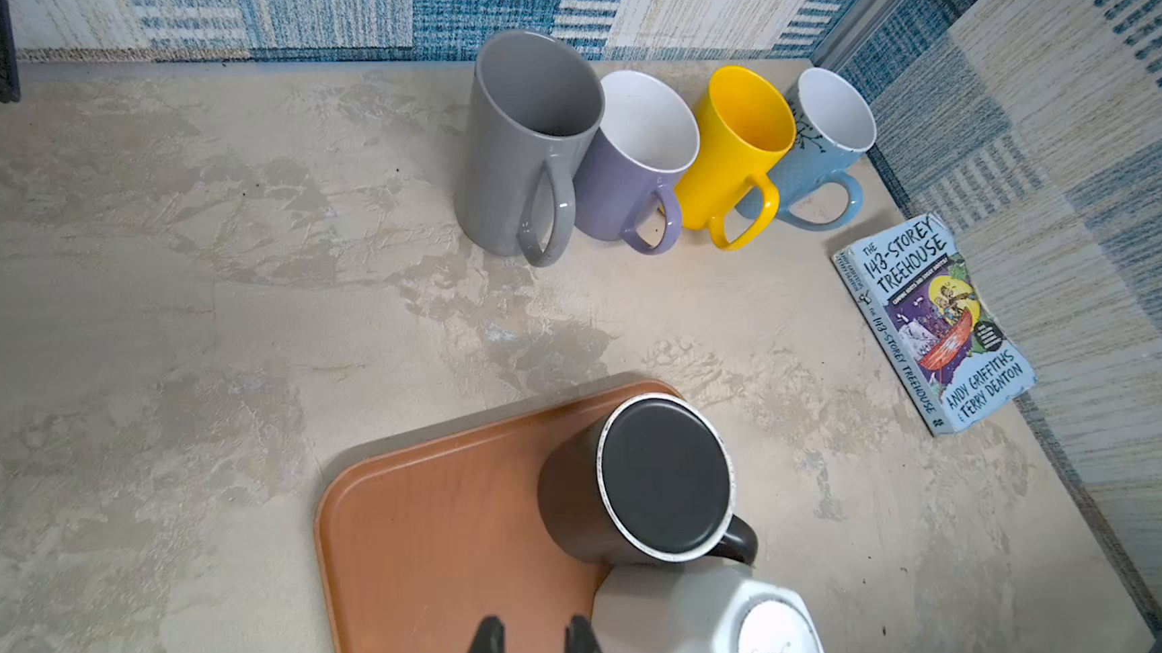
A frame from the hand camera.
Query: Which of the lilac mug near column 635, row 132 or the black mug near column 639, row 479 could the wrist camera touch with a shorter straight move?
Result: the black mug
Query: If motion from the yellow mug near column 742, row 109's position to the grey mug near column 536, row 109's position continued one more equal step, would it end up to the left or right of the grey mug near column 536, row 109?
Result: left
Query: If a cord tied at the lens exactly reached the black mug near column 639, row 479, would it be too short for the yellow mug near column 742, row 109?
Result: yes
Query: Mirror this picture across its vertical midline: is the blue handle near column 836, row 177 now left or right of centre?
Result: left
Query: Which way, rightward or leftward in the camera's view, must the blue handle be slid to knock into the lilac mug near column 635, row 132?
Result: leftward
Query: Were the photo printed and hung upside down on a wall, which of the blue handle or the black mug near column 639, row 479 would be seen nearer the ceiling?
Result: the black mug
